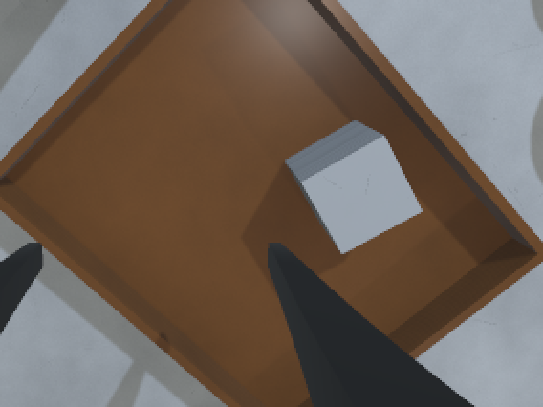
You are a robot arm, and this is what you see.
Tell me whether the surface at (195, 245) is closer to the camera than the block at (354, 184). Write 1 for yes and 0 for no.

0

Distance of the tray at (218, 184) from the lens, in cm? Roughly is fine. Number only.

25

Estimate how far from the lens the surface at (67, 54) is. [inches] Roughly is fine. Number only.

9

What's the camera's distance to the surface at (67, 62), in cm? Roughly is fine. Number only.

22

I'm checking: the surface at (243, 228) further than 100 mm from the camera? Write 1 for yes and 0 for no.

1

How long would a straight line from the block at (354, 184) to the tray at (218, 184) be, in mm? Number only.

67

